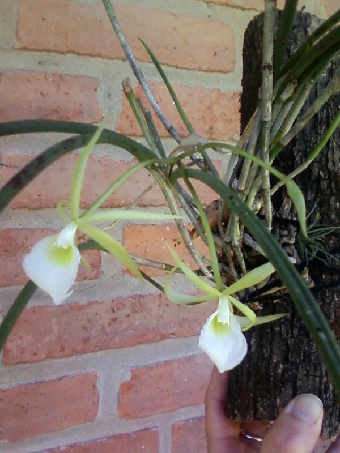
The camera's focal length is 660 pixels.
Work out how far point (290,110) is from the camera's viewpoint. Reply in plain English.
Answer:
15.0 inches.
What's farther from the viewpoint: the white petal near (54,264) or point (276,349)? Reply in plain English.
Answer:
Point (276,349) sits farther back.
distance camera point (266,341)
Reply in plain English.
Answer:
Depth: 17.0 inches.
Now find how far point (270,285) is from the white petal near (54,264). Reply in plain English.
Answer:
Looks like 6.0 inches.
what is distance of point (270,285) to the camera
Reply in plain English.
Answer:
It's 16.0 inches away.
Give the 3D distance separating point (290,110) and point (276,349). Reply in plain English.
Answer:
I'd say 6.0 inches.
